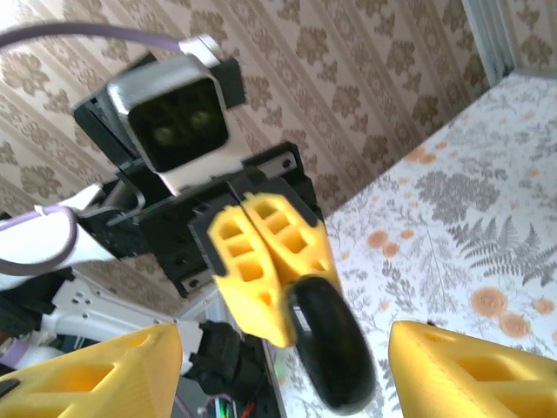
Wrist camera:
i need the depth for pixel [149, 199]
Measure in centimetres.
approx. 23.4 centimetres
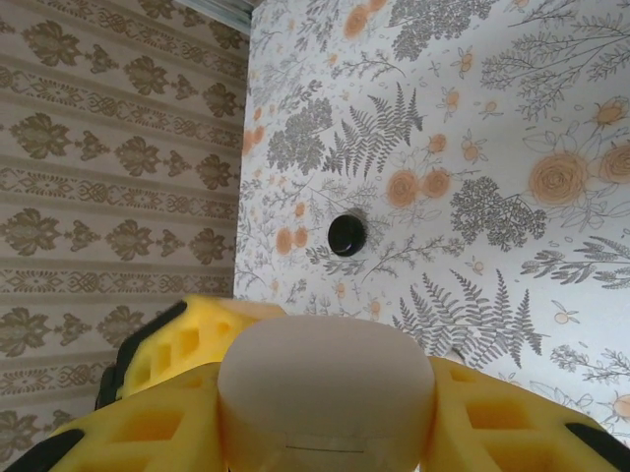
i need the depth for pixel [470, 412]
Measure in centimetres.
approx. 6.9 centimetres
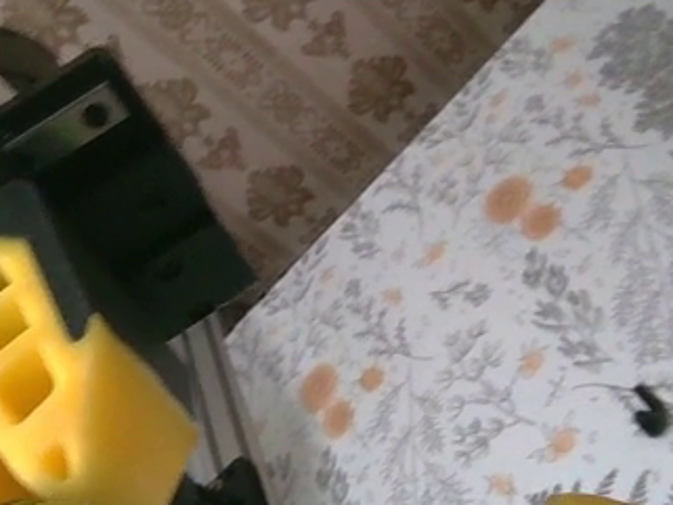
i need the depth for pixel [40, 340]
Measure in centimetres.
approx. 13.7 centimetres
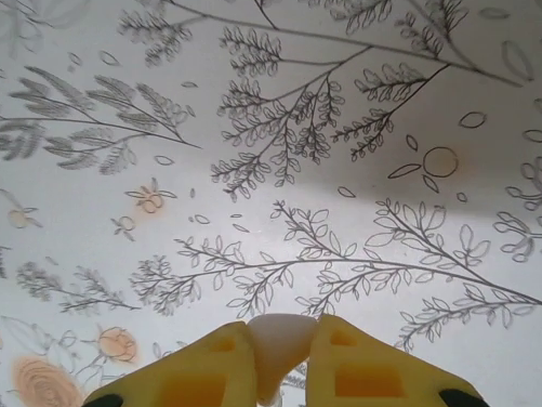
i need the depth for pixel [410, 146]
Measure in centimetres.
approx. 11.7 centimetres
